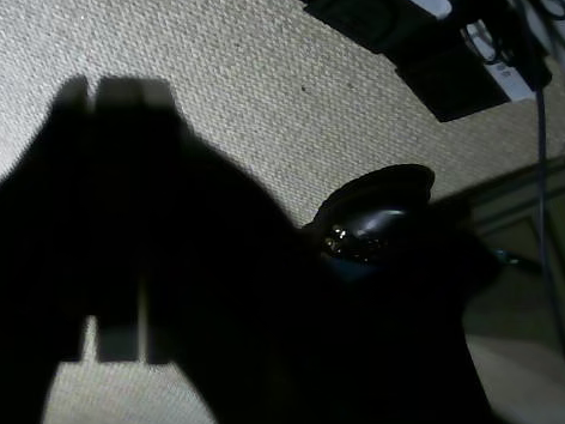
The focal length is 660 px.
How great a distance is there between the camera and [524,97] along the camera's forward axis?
26.03 inches

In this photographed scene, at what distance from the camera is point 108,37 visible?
0.643 meters

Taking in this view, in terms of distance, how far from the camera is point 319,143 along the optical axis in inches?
30.03

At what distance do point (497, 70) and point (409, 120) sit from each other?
0.405ft

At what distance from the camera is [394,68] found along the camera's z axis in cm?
68.8

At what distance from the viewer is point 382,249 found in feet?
2.866

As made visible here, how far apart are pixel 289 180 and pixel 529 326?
337 mm

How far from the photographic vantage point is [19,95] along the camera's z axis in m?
0.694

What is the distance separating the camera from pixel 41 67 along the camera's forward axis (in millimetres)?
668

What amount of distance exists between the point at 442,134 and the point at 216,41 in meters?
0.268

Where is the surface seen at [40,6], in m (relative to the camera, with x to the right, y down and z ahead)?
(-0.239, -0.205, 0.610)

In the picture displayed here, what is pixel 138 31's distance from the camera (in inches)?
25.17

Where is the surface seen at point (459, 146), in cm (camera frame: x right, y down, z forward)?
(18.5, -7.3, 77.3)

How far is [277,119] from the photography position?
2.412 ft

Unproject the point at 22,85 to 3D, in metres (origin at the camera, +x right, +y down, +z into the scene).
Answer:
(-0.288, -0.140, 0.685)
